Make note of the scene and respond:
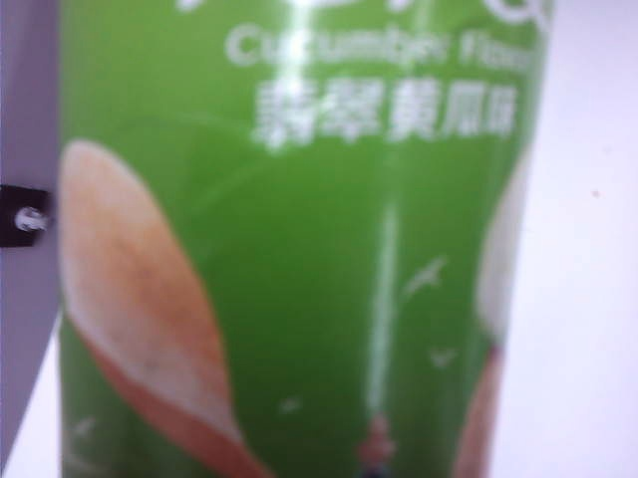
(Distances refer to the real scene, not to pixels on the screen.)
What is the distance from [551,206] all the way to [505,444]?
12.0 cm

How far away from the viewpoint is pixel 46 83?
24.29 inches

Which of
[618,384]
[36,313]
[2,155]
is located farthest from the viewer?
[36,313]

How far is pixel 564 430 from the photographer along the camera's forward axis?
0.221 meters

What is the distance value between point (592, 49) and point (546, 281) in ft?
0.381

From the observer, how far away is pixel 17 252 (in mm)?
653

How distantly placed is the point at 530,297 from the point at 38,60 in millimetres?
661

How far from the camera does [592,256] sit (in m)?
0.220

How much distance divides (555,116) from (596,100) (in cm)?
2.0

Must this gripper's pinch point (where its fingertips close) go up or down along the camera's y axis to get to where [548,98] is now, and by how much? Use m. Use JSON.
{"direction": "up", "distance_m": 0.108}

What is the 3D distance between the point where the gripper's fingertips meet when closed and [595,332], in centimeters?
18.7

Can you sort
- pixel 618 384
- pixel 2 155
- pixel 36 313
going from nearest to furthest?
pixel 618 384 < pixel 2 155 < pixel 36 313

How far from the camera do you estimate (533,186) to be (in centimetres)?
22.5

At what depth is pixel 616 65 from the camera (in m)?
0.220

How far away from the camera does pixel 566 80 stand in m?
0.224

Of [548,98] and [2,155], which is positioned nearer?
[548,98]

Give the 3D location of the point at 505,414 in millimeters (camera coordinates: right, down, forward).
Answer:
(89, 87, 226)

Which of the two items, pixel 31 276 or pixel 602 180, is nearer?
pixel 602 180

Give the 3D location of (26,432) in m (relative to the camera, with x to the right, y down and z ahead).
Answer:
(-0.181, 0.116, 0.272)

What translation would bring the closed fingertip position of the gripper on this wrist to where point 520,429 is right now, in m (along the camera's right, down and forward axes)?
(0.105, 0.056, 0.130)

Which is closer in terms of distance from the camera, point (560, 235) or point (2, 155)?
point (560, 235)

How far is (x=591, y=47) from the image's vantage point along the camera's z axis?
0.223m

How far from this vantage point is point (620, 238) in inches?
8.60

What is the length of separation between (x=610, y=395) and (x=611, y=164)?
111 mm

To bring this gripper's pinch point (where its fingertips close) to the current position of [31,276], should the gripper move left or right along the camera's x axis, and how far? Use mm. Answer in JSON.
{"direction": "left", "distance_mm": 439}

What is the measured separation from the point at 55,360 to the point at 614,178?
32.0 cm

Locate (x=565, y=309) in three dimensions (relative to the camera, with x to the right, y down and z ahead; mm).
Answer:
(116, 34, 222)
